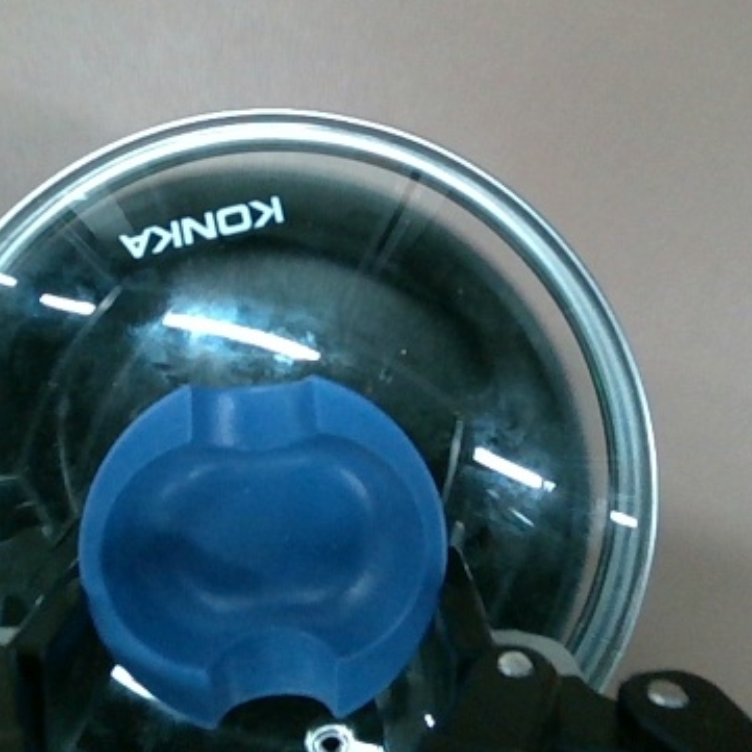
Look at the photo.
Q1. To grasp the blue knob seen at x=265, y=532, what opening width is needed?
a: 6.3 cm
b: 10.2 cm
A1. a

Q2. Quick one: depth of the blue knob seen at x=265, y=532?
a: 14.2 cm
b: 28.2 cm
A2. a

